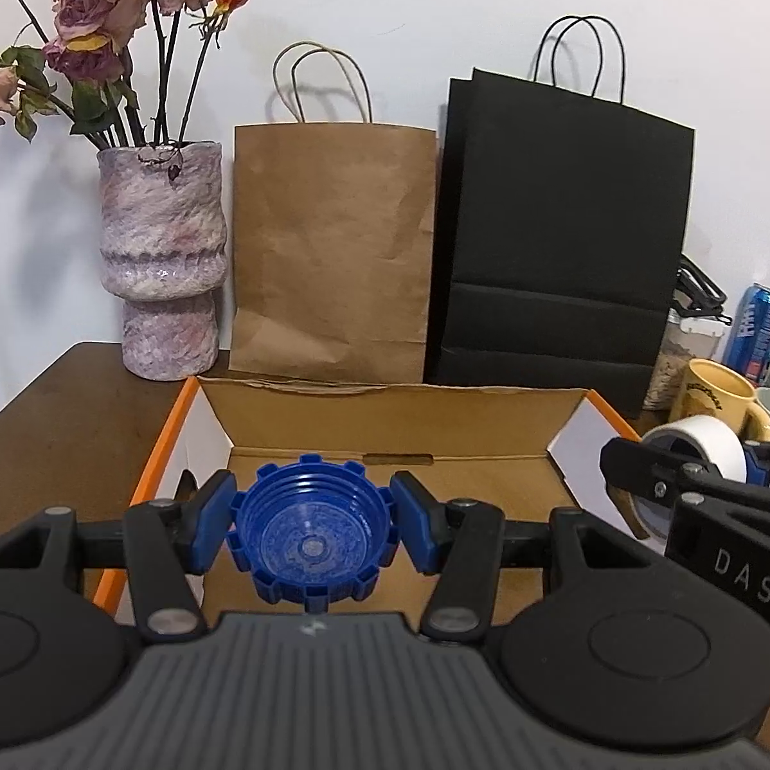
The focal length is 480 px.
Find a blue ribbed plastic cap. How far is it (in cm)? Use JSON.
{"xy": [311, 532], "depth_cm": 13.6}
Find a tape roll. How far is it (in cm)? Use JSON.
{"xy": [704, 448], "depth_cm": 11.8}
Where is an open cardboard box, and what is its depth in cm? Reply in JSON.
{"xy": [382, 410], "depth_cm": 37.1}
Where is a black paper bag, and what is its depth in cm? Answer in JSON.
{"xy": [563, 231], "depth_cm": 39.6}
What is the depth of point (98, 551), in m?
0.093
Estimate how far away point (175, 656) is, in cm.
5.1
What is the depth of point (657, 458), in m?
0.133
